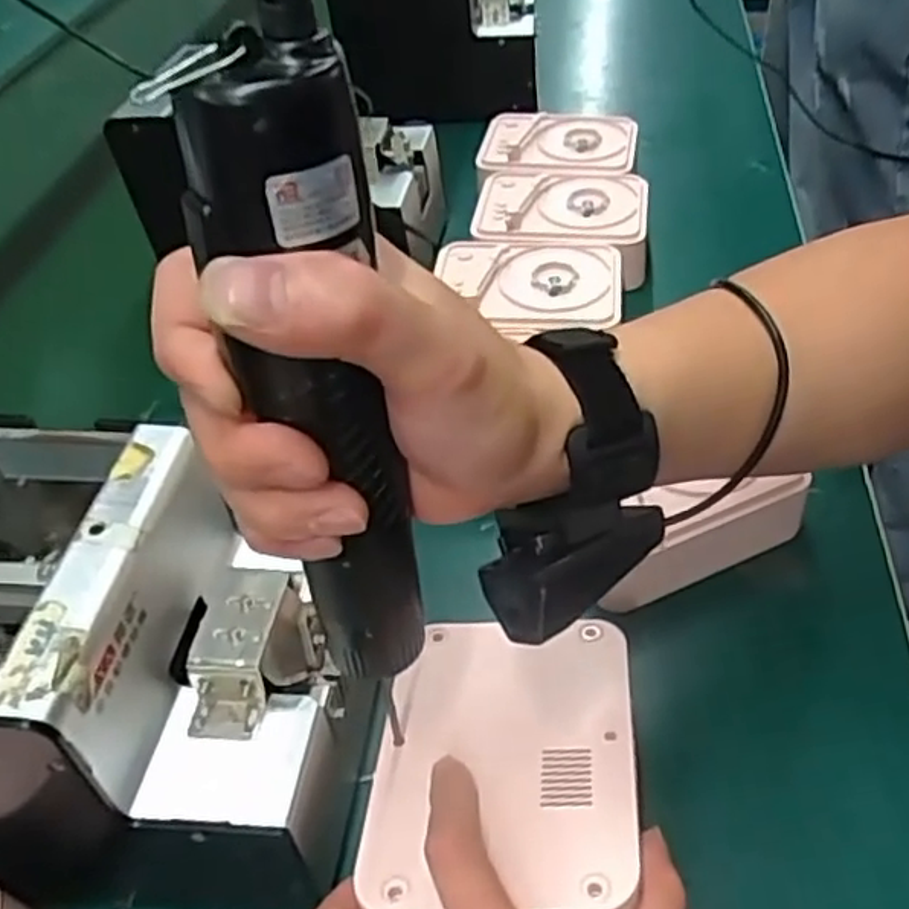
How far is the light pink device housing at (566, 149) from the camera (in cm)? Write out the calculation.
Edge pixels: (480, 146), (638, 141)
Actual size ≈ 13.1 cm
Size in the image = sqrt((638 - 480)^2 + (146 - 141)^2) = 158 px
Focal length ≈ 890 px
Distance = focal length * actual size / size in the image = 890 * 13.1 / 158 = 73.8 cm
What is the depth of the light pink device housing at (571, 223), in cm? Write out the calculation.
Edge pixels: (470, 232), (647, 232)
Actual size ≈ 13.4 cm
Size in the image = 647 - 470 = 177 px
Distance = focal length * actual size / size in the image = 890 * 13.4 / 177 = 67.4 cm
